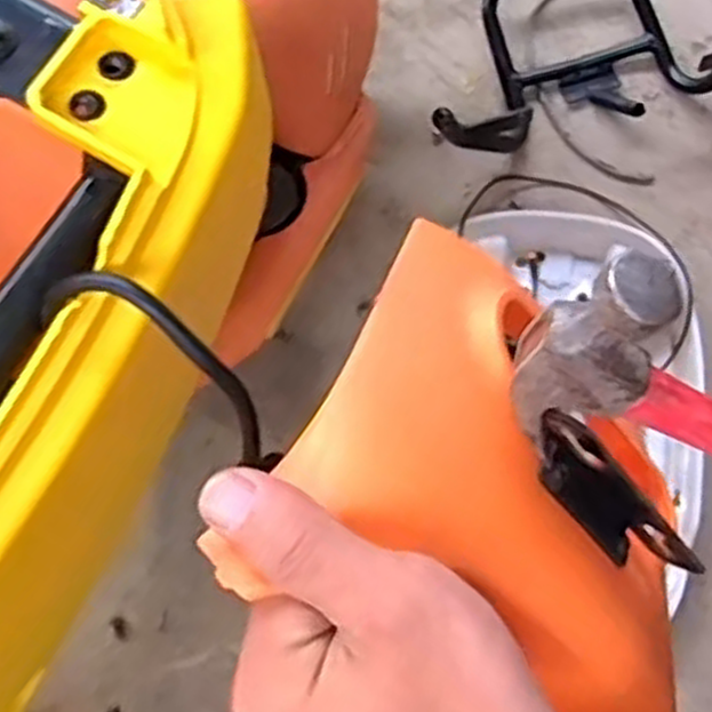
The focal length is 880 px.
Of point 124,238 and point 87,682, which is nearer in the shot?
point 124,238

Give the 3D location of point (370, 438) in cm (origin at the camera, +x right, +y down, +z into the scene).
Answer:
(0.6, 2.4, 28.9)

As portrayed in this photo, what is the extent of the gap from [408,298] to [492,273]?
0.05m

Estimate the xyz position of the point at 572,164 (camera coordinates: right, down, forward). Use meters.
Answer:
(0.208, -0.184, 0.815)

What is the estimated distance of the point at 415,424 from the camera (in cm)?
29.9

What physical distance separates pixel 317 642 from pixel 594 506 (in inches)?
5.62

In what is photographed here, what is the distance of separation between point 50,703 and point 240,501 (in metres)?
0.61

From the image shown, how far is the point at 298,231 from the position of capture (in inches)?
25.42

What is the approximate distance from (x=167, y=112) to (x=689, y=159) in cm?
65.2

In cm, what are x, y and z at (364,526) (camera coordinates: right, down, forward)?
(0.4, 4.8, 27.4)

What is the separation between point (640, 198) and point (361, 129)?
29.2 centimetres

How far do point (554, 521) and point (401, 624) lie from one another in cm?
10.4

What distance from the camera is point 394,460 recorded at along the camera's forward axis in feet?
0.95

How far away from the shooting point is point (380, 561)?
0.26 m

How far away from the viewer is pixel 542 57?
869mm

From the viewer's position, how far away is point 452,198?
32.96 inches

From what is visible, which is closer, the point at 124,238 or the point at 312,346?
the point at 124,238

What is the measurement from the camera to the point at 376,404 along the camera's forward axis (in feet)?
0.97

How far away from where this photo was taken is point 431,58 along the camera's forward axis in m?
0.89

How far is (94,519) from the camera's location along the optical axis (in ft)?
1.96
